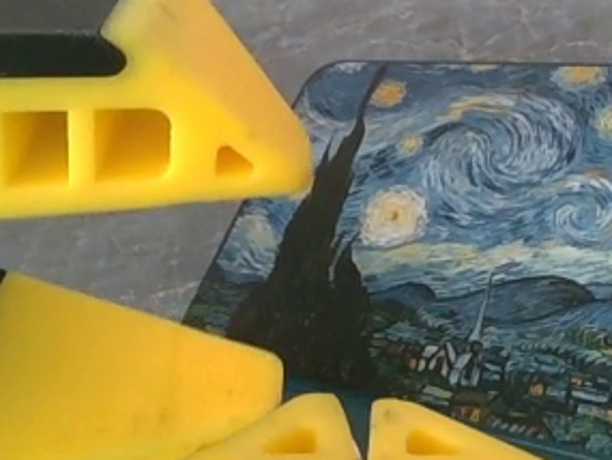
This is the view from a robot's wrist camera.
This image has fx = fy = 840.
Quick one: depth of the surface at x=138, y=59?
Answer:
102 millimetres
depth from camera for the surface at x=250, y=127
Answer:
113 millimetres
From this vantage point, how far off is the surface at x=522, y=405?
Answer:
218 millimetres
